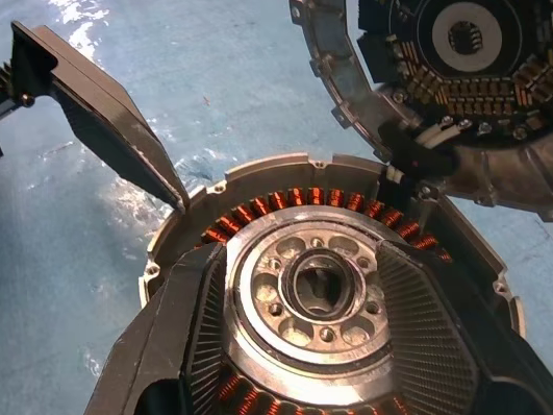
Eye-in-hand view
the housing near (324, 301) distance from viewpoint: 10.9 cm
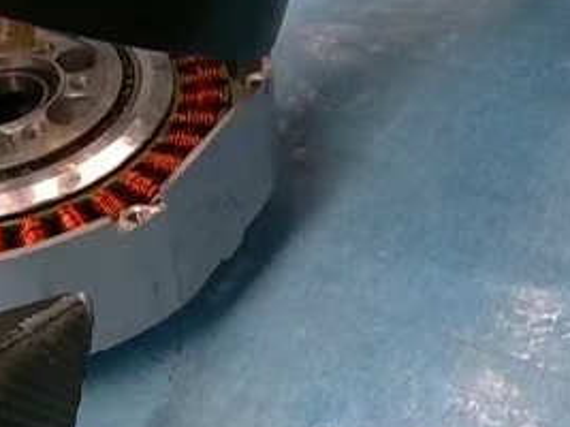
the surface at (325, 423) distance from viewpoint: 12.8 cm
